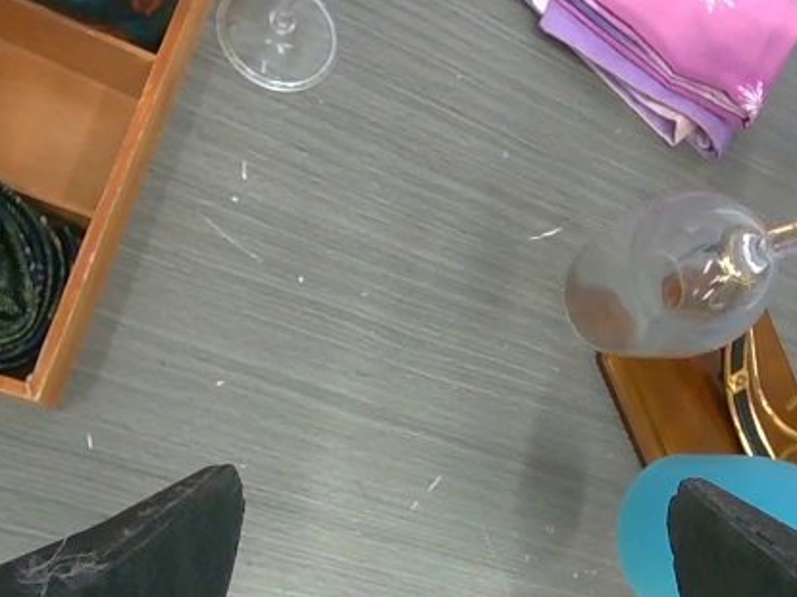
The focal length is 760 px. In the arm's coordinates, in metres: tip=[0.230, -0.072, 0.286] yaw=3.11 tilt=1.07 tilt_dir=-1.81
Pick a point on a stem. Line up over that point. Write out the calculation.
Stem: pixel (282, 18)
Spot straight below the gripper: (273, 502)
Error right in the image ≈ -0.010 m
Error up in the image ≈ 0.269 m
Image right, in the arm's axes = (cos(yaw), sin(yaw)) = (cos(3.11), sin(3.11)) = (-1.000, 0.032)
Image up, in the arm's axes = (-sin(yaw), cos(yaw)) = (-0.032, -1.000)
Move = error right × image right + error up × image up = -0.010 × (-1.000, 0.032) + 0.269 × (-0.032, -1.000) = (0.001, -0.269) m
Goal = tip + move = (0.230, -0.072) + (0.001, -0.269) = (0.231, -0.341) m
Distance to move = √(0.001² + (-0.269)²) = 0.269 m
Lined up before moving (within 0.02 m)? 0.269 ≥ 0.02, so no
